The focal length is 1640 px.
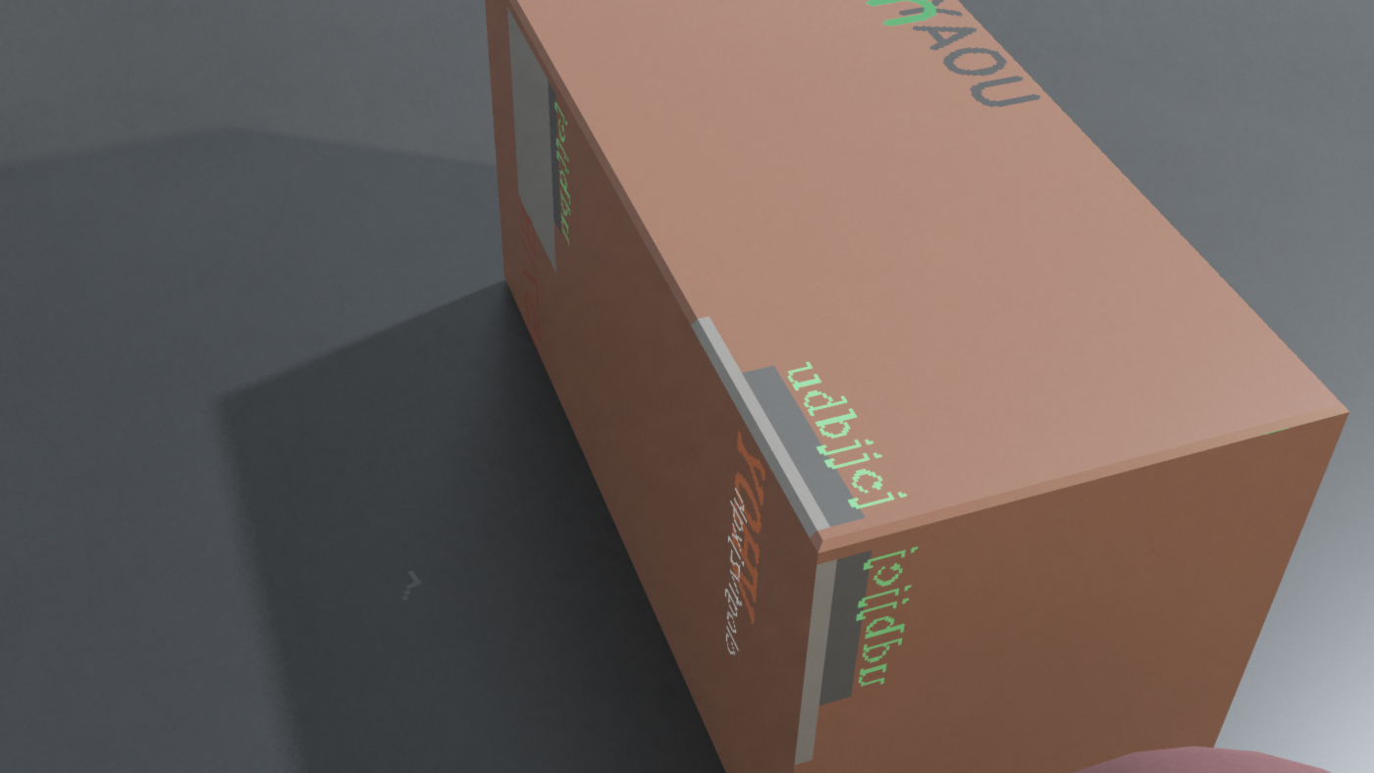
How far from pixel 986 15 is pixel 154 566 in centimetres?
22.3

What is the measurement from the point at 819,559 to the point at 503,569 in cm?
9.3

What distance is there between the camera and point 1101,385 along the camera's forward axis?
181 mm

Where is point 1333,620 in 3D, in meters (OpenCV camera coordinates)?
(0.096, 0.035, 0.242)

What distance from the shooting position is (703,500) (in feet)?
0.66

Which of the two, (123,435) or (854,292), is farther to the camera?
(123,435)

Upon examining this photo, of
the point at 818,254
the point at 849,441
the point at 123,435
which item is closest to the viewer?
the point at 849,441

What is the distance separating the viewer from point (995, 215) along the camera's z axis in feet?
0.67

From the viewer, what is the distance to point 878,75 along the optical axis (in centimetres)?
22.7

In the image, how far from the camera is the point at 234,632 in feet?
0.78

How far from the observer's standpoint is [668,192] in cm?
20.6

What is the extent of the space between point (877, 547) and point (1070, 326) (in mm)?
41

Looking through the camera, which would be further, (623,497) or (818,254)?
(623,497)

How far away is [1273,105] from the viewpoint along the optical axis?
345mm

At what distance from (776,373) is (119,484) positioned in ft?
0.41

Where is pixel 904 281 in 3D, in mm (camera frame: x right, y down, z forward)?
(26, -12, 194)

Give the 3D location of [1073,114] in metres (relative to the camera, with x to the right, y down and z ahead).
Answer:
(0.081, -0.057, 0.341)

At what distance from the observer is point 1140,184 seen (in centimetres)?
32.3

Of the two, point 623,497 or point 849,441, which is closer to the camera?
point 849,441

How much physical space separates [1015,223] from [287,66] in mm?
199

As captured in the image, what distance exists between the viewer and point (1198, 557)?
18.9cm

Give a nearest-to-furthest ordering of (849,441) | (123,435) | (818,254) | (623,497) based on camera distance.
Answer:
(849,441), (818,254), (623,497), (123,435)

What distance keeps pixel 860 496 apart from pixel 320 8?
243mm
